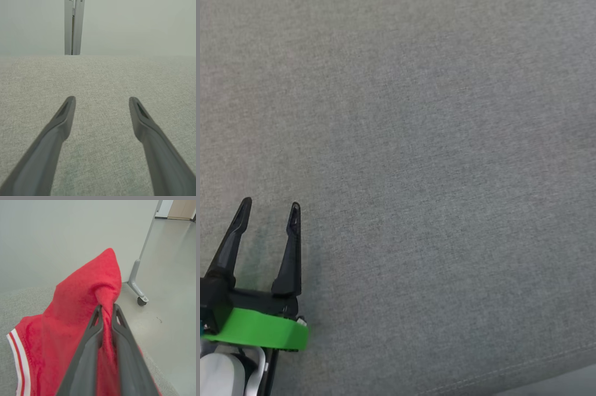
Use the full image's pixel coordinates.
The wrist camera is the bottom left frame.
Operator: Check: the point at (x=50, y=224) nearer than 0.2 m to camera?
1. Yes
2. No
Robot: 2.
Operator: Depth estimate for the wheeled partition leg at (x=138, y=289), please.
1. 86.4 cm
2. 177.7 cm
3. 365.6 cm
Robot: 1.
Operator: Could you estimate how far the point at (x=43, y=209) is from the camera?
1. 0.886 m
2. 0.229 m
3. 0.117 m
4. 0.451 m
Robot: 4.
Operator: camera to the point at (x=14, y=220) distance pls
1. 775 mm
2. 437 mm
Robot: 2.
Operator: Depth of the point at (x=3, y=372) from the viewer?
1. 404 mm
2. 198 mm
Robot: 2.
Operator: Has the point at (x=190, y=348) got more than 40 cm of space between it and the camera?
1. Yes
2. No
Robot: 1.
